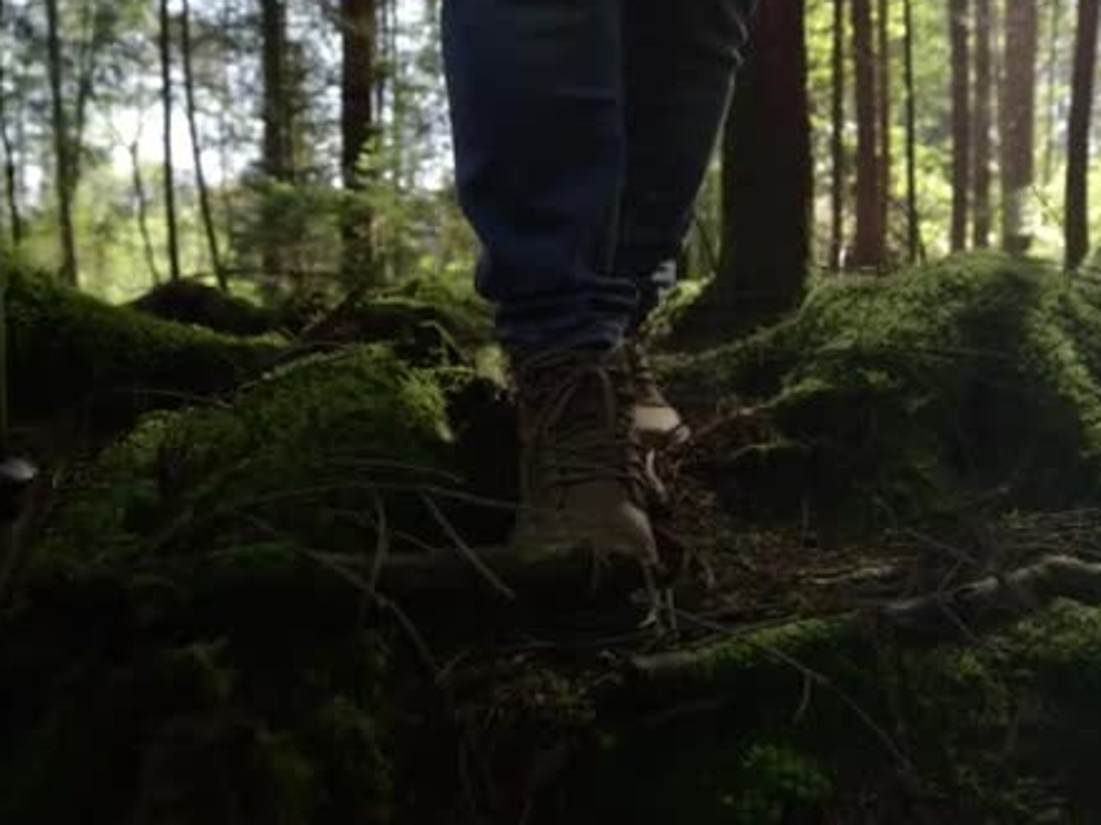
From the lens, the hiking boot at column 579, row 459 is about 1.64 meters away.
The depth of the moss-covered mound at column 976, row 408 minus the depth of the boot lace at column 576, row 423 comes out to 0.48 meters.
The camera depth at the exposed tree root at column 1044, row 589 is 1.58 meters.
The point at column 576, row 101 is more remote from the camera than the point at column 946, row 687 by 0.24 meters.
The depth offset of the point at column 1059, row 705 relative to the point at column 33, row 599 is 0.22 meters.
The distance of the boot lace at column 576, row 423 from the moss-covered mound at column 976, row 408 is about 0.78 meters.
